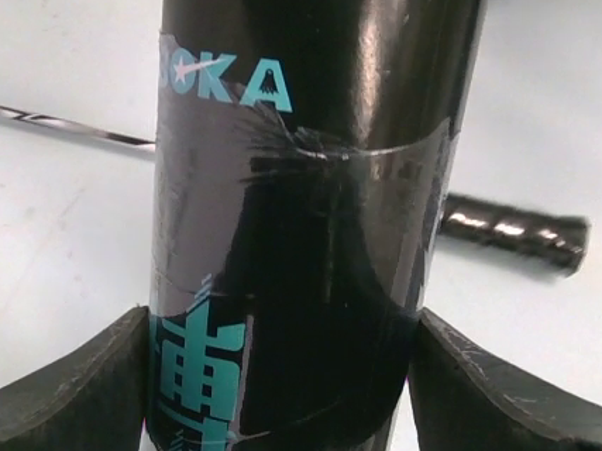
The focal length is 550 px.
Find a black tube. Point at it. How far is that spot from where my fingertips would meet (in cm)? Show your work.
Where the fingertips would meet: pixel (282, 320), depth ≈ 14.9 cm
Black tube: pixel (317, 47), depth ≈ 9.9 cm
Forward = object depth − fingertip depth = 9.9 − 14.9 = -5.0 cm
Right of the fingertips ≈ 0.7 cm
Down from the fingertips ≈ -5.5 cm
Distance = √(forward² + right² + down²) = √((-5.0)² + 0.7² + (-5.5)²) = 7.5 cm
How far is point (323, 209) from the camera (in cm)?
10.6
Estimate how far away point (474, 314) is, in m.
0.293
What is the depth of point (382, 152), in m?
0.105
